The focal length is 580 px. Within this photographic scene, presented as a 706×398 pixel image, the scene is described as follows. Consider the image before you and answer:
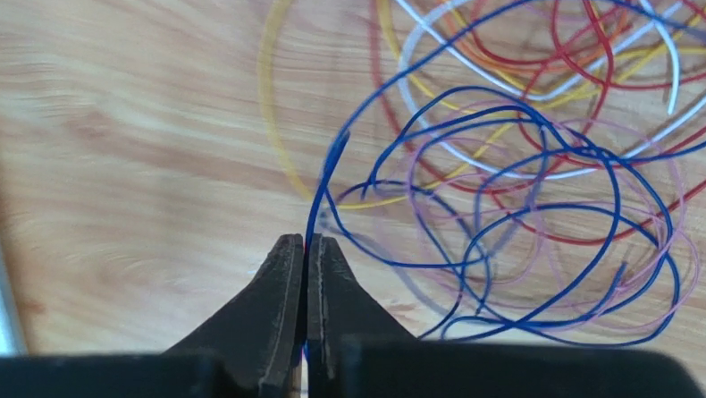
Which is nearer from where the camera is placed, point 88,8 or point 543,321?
point 88,8

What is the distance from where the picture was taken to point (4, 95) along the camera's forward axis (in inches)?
12.15

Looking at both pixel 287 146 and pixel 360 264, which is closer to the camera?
pixel 287 146

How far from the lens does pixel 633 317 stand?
0.941 ft

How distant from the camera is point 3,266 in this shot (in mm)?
373

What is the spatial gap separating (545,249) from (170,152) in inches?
7.68

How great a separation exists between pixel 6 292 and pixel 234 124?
229 millimetres

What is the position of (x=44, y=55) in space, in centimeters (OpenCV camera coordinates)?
(-16.4, -7.6, 28.9)

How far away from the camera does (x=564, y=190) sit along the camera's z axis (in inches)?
10.29

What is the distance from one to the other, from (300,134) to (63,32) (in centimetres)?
13.4

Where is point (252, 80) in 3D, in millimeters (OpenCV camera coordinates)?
(-48, -56, 269)

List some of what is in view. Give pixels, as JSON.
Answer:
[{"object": "blue cable", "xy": [325, 179]}]

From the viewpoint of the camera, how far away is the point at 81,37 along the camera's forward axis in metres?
0.28

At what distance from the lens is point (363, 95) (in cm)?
26.1

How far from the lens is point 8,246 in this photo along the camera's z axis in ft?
1.22

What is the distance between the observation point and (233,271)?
1.091ft

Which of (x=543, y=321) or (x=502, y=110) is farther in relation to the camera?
(x=543, y=321)

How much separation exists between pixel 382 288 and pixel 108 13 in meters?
0.20
